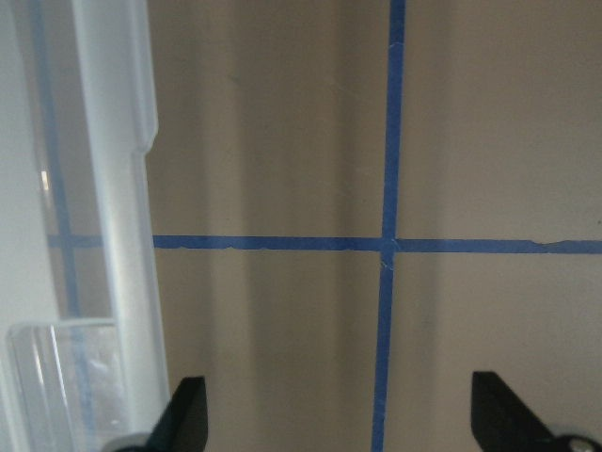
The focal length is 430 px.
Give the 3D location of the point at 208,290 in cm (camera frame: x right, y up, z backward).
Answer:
(-7.4, -5.1, -32.8)

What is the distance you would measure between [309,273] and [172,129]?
141 mm

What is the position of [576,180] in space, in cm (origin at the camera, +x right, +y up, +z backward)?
(18.8, 3.0, -30.2)

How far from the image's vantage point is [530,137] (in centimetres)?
29.6

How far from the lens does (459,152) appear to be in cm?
30.0

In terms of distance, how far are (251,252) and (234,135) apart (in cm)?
8.6

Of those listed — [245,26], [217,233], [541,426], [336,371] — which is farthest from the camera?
[336,371]

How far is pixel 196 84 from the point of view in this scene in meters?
0.294

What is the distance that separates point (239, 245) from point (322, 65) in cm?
13.8

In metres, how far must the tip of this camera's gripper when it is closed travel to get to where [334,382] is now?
0.196

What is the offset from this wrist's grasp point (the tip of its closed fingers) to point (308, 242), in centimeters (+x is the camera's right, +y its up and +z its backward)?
(-0.9, 4.6, -15.8)

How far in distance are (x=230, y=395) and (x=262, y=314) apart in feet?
0.246

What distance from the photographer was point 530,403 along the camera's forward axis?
343mm

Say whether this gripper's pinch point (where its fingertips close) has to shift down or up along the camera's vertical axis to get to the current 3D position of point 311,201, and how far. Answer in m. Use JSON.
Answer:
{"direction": "up", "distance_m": 0.076}

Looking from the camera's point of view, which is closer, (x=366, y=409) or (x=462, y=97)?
(x=462, y=97)

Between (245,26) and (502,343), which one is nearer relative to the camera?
(245,26)

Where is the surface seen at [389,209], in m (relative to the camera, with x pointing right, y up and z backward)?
(0.059, 0.010, -0.311)

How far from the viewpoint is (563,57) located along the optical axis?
284mm

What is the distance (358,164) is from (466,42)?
0.342 feet

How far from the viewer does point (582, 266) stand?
0.316m

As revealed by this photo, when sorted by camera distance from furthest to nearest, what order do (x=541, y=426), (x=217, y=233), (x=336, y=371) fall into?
(x=336, y=371)
(x=217, y=233)
(x=541, y=426)

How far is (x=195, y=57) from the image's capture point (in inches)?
11.40

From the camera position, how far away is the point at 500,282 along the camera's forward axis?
321mm

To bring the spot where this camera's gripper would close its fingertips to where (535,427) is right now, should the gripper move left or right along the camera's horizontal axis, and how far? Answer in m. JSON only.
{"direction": "right", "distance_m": 0.048}

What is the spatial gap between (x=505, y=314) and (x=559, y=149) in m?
0.125

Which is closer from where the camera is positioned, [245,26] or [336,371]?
[245,26]

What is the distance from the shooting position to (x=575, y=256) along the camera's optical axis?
1.033ft
